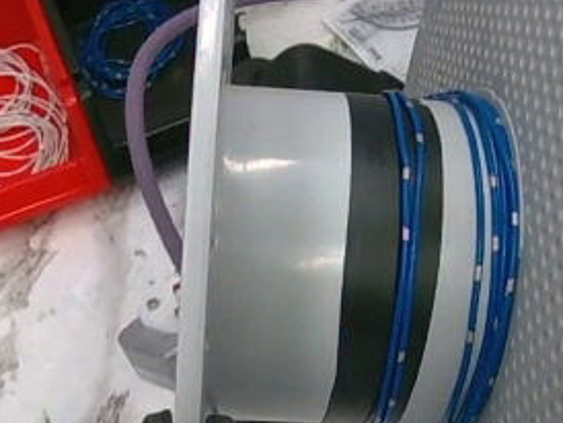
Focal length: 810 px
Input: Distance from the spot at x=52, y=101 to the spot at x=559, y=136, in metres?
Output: 0.539 m
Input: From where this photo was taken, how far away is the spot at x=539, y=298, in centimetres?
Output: 15.3 cm
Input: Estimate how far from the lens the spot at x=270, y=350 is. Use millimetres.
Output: 167 mm
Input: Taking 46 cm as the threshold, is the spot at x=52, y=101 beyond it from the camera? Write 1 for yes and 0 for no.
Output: 1
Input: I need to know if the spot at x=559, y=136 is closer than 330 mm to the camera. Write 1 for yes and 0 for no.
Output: 1
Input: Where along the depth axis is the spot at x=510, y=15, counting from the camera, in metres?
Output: 0.177 m
